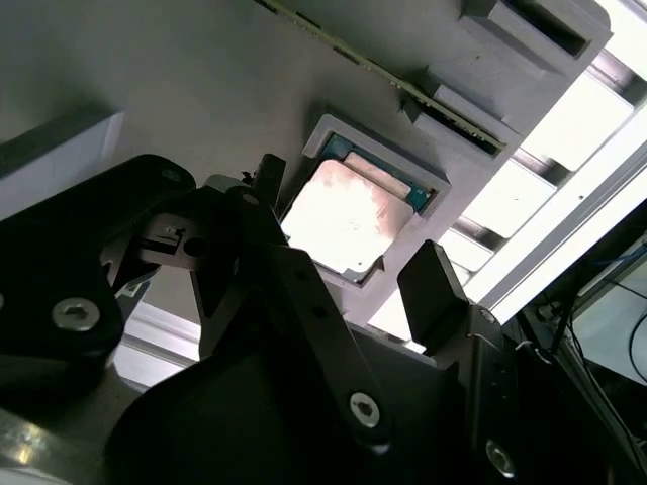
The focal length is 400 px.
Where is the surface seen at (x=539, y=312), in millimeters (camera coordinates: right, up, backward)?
(673, -224, -1233)

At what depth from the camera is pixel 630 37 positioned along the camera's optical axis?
0.141 m

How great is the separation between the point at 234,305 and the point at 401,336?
152 mm

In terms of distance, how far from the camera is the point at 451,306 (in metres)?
0.122

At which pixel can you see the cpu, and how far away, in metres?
(348, 217), 0.159 metres

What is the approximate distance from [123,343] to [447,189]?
20.2 centimetres

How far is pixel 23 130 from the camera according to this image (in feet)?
0.531

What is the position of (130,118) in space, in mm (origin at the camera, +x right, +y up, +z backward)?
(-75, 48, -157)

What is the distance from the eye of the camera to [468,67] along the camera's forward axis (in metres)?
0.142

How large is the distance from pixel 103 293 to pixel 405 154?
0.119 metres

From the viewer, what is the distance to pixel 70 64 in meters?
0.147

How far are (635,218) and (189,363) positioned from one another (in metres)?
1.202

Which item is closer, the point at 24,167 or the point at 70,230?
the point at 70,230

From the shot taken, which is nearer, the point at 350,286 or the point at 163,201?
the point at 163,201

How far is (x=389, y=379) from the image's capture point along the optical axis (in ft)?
0.258

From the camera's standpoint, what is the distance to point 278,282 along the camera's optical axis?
83mm

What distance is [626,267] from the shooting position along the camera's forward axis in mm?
1030

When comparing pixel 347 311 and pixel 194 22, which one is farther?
pixel 347 311
